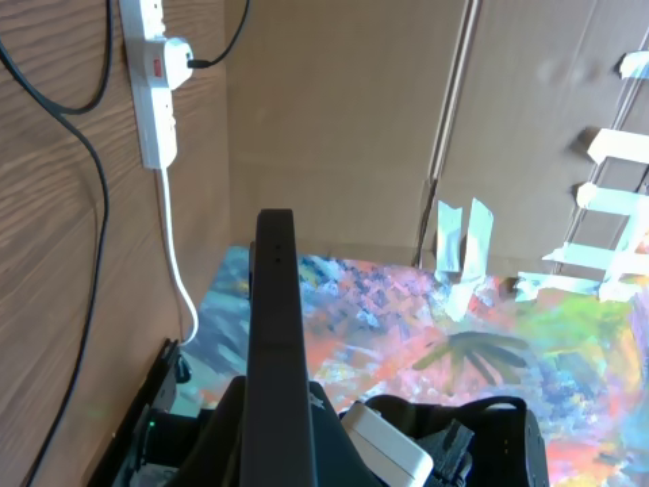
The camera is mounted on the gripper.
Estimate how far from the lens the red switch is. Not visible? Then just say "NOT_FOUND".
approximately 446 millimetres
Please report the distance between the lens and the spot at pixel [552, 296].
approximately 1073 millimetres
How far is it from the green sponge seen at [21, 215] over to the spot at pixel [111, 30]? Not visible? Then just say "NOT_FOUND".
NOT_FOUND
